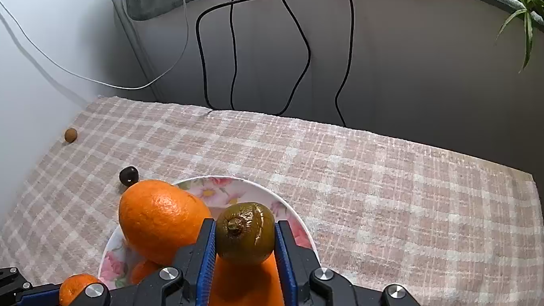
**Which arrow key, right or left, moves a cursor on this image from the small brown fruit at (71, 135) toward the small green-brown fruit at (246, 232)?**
right

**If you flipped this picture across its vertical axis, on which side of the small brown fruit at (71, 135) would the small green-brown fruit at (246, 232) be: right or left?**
left

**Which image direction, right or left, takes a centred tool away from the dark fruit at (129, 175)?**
right

